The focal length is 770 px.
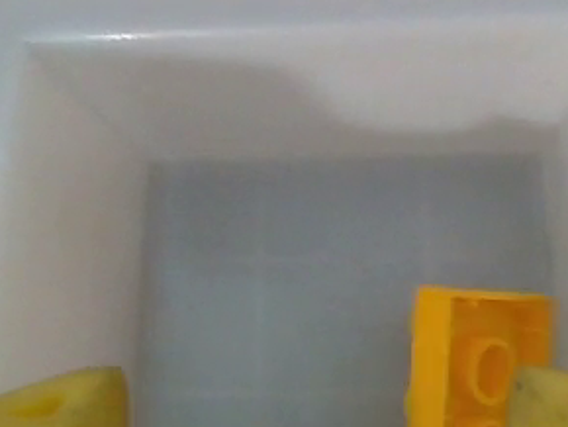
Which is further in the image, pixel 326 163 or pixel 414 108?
pixel 326 163

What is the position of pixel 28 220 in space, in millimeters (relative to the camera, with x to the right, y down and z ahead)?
(-42, 1, 130)

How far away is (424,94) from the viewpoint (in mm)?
148

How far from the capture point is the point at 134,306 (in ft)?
0.624

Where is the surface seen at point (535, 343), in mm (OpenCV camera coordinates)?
(52, 27, 161)

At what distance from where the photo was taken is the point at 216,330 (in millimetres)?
191

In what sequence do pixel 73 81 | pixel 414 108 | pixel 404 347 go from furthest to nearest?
pixel 404 347 > pixel 414 108 > pixel 73 81

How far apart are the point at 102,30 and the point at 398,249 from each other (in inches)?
3.70

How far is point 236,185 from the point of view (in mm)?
196

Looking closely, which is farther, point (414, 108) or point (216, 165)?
point (216, 165)

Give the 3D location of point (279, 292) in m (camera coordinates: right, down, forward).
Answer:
(-0.001, 0.019, 0.190)

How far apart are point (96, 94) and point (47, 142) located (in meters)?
0.014

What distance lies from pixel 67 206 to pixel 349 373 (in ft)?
0.256

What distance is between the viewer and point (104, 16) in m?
0.126

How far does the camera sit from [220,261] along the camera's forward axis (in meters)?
0.193

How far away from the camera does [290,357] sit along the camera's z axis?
7.37 inches

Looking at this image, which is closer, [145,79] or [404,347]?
[145,79]

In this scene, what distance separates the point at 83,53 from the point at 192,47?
1.8 centimetres

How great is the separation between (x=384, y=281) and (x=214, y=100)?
0.066 meters

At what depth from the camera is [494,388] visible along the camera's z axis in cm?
15.5

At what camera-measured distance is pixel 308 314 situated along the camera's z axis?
18.9cm

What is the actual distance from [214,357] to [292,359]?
0.019m

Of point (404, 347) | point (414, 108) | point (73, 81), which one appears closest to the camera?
point (73, 81)
